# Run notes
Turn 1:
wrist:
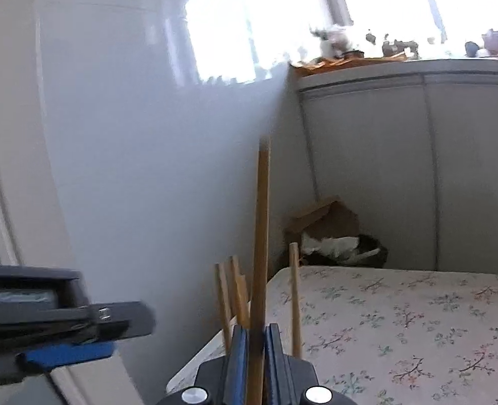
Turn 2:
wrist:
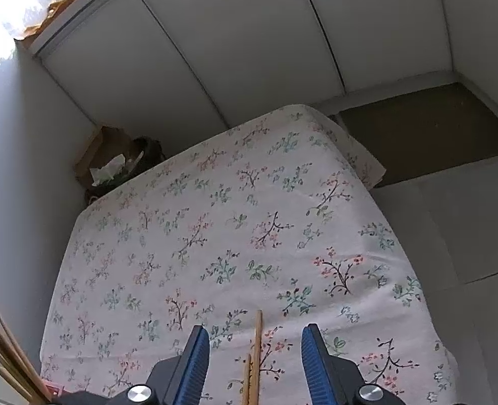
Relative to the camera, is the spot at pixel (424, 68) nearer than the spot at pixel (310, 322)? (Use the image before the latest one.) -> no
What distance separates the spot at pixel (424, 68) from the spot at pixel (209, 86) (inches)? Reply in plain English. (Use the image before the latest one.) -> ~23.5 inches
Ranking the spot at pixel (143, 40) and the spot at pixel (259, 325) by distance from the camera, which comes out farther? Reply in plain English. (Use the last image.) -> That would be the spot at pixel (143, 40).
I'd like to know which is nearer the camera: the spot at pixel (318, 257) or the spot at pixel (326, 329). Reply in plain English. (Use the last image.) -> The spot at pixel (326, 329) is closer.
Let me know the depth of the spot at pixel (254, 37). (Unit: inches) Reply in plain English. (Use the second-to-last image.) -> Roughly 30.9 inches.
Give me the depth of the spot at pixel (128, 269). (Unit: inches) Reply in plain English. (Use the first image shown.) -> I'd estimate 18.0 inches.
